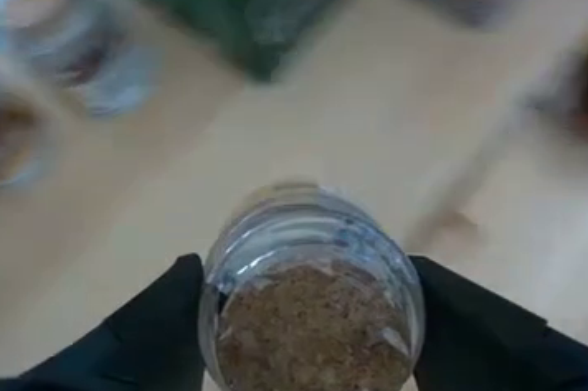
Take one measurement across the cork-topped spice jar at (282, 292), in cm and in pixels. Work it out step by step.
Real size ≈ 3.7 cm
Edge pixels: (219, 239), (398, 390)
Size in pixels = √((398 − 219)² + (390 − 239)²) = 234 px
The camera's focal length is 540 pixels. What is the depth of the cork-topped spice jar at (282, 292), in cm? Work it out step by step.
Distance = focal length × real size ÷ size in pixels = 540 × 3.7 ÷ 234 = 8.5 cm
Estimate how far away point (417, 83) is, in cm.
20.5
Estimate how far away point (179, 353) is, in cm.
7.6
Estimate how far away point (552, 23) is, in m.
0.201
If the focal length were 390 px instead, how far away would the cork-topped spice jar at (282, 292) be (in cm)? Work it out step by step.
Distance = focal length × real size ÷ size in pixels = 390 × 3.7 ÷ 234 = 6.2 cm
